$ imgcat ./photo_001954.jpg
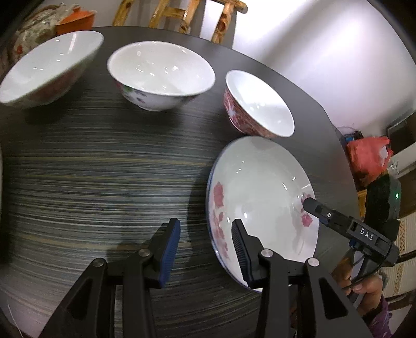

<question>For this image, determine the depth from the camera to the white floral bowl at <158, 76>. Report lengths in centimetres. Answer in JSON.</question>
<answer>{"result_cm": 16}</answer>
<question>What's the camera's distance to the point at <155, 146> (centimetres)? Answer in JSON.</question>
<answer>{"result_cm": 15}</answer>
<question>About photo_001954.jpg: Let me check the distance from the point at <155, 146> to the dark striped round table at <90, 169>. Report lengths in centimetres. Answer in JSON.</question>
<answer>{"result_cm": 7}</answer>
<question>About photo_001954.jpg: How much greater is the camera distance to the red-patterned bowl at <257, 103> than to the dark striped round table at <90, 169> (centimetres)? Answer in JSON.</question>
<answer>{"result_cm": 10}</answer>
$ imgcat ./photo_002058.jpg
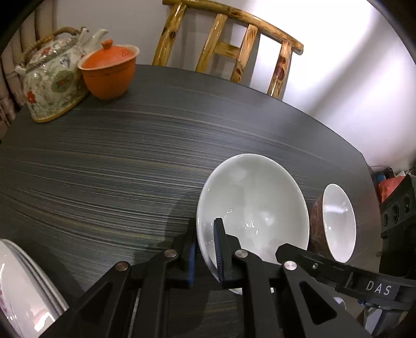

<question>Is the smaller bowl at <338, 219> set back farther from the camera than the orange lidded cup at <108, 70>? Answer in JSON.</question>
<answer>{"result": true}</answer>
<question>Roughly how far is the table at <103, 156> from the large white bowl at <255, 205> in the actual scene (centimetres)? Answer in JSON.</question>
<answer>{"result_cm": 17}</answer>
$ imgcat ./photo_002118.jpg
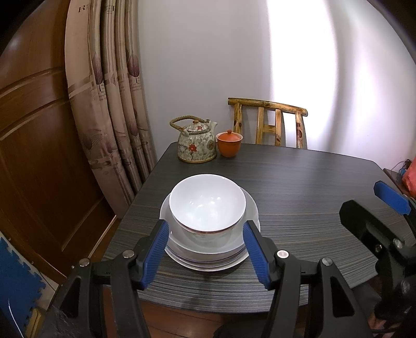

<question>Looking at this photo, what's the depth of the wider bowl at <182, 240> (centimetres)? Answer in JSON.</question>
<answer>{"result_cm": 22}</answer>
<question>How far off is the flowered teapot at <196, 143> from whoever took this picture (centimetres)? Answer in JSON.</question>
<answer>{"result_cm": 48}</answer>
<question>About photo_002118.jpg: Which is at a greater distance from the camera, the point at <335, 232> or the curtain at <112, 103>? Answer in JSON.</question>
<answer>{"result": "curtain at <112, 103>"}</answer>
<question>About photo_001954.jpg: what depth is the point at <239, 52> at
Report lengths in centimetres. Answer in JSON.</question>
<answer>{"result_cm": 34}</answer>
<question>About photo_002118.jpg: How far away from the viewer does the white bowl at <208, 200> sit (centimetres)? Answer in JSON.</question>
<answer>{"result_cm": 25}</answer>
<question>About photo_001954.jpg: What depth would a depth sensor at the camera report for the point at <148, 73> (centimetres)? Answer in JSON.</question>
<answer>{"result_cm": 15}</answer>
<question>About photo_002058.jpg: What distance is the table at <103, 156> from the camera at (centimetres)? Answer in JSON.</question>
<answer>{"result_cm": 15}</answer>
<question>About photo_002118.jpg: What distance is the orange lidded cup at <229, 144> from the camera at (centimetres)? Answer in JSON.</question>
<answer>{"result_cm": 49}</answer>
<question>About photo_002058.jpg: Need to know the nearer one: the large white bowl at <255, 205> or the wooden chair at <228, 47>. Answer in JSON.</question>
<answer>{"result": "large white bowl"}</answer>
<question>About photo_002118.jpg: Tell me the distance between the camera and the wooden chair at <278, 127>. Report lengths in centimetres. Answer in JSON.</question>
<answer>{"result_cm": 68}</answer>
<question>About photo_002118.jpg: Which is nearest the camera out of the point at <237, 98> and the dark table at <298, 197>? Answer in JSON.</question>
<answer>{"result": "dark table at <298, 197>"}</answer>
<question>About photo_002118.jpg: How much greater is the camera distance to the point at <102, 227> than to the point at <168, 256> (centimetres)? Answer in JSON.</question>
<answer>{"result_cm": 57}</answer>
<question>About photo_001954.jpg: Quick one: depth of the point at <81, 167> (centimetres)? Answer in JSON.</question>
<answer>{"result_cm": 11}</answer>
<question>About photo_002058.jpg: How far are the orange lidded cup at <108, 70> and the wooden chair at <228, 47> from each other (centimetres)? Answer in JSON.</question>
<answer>{"result_cm": 33}</answer>
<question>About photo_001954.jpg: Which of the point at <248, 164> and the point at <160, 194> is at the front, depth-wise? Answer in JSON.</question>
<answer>{"result": "point at <160, 194>"}</answer>
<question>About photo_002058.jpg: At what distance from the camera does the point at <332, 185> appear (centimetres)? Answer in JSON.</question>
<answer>{"result_cm": 17}</answer>
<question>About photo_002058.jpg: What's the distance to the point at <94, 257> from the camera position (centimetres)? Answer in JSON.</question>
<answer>{"result_cm": 11}</answer>
